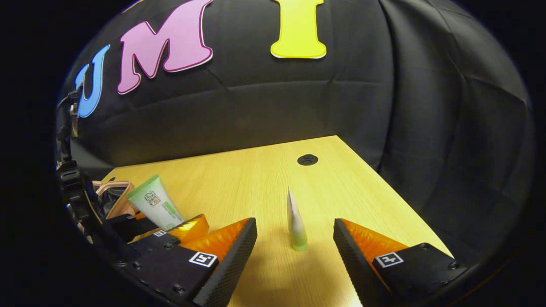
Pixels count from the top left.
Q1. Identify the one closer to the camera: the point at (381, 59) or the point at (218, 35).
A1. The point at (218, 35).

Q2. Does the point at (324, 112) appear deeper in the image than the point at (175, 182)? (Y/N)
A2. Y.

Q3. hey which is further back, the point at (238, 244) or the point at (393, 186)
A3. The point at (393, 186).

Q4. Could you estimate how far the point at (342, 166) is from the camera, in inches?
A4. Roughly 15.1 inches.

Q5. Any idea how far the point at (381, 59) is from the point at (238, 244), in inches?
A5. Roughly 25.8 inches.

